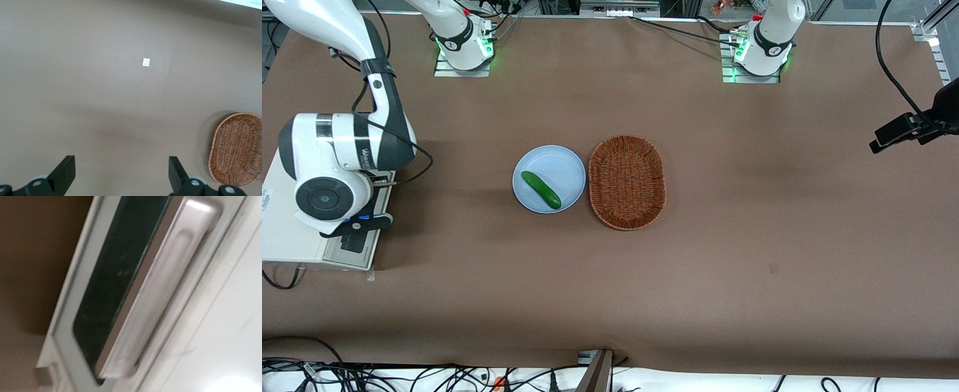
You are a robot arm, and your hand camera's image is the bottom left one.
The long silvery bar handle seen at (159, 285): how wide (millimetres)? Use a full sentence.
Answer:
The real width of the long silvery bar handle seen at (159, 285) is roughly 26 mm.
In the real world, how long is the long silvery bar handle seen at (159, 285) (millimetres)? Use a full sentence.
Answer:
The object referred to as the long silvery bar handle seen at (159, 285) is roughly 132 mm long.
